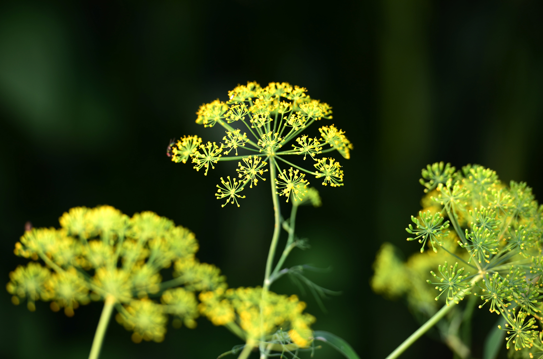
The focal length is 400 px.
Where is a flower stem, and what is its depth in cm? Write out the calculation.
Position in the image: (275, 227)
Opposite edges: (263, 293), (274, 158)
Apparent span = sqrt((274 - 263)^2 + (293 - 158)^2) = 135 px
True span: about 6.7 cm
Depth = focal length * true span / apparent span = 400 * 6.7 / 135 = 19.9 cm
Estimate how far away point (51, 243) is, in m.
0.25
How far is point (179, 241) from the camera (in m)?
0.27
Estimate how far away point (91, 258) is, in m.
0.26
